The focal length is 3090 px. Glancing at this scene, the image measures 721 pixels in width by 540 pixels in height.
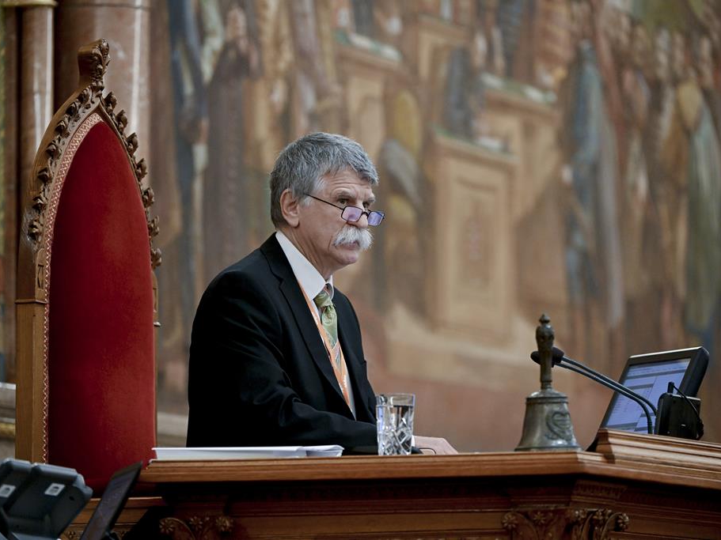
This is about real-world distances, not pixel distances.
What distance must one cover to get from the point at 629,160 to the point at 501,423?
3.72 metres

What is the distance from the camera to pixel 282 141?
54.7 ft

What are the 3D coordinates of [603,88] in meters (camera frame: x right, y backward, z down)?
(1.74, -22.19, -1.30)

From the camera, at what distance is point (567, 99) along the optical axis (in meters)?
21.5

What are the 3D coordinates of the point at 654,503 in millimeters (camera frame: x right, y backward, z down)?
(659, -6935, 524)

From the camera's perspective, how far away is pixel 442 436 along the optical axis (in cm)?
1888

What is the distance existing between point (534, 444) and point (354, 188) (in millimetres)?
2457

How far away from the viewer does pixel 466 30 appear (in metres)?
19.9

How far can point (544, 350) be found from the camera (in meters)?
6.69

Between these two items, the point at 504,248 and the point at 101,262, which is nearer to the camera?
the point at 101,262

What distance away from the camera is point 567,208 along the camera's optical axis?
70.1 ft

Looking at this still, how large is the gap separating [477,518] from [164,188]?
28.3 feet

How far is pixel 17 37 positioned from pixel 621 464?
680cm

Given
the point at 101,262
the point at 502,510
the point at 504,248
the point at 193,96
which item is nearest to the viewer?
the point at 502,510

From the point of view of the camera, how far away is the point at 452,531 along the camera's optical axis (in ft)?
21.9

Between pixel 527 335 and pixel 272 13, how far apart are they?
433 cm

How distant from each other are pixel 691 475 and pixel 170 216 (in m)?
8.62

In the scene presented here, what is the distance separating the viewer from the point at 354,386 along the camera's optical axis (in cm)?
895

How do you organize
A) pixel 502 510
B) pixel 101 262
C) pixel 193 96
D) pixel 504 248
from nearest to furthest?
1. pixel 502 510
2. pixel 101 262
3. pixel 193 96
4. pixel 504 248

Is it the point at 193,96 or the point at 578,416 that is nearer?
the point at 193,96

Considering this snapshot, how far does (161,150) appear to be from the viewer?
1515 cm

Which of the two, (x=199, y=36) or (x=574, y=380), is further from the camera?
(x=574, y=380)

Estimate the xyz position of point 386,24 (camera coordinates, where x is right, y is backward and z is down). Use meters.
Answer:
(0.16, -18.66, -1.49)
